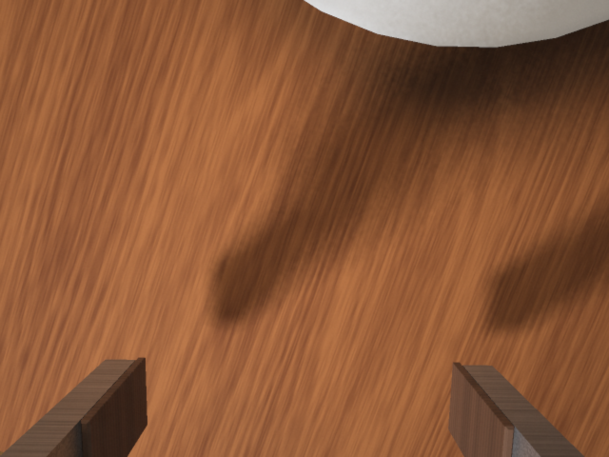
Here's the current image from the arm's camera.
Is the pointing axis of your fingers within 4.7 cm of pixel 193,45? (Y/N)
N.
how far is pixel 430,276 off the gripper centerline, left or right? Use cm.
Right 4.6 cm.
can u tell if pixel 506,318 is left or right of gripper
Right.
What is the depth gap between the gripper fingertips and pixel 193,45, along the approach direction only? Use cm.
3.8 cm.
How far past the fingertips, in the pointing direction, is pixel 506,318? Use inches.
1.3 in.
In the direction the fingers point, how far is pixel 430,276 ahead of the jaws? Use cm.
3.4 cm.
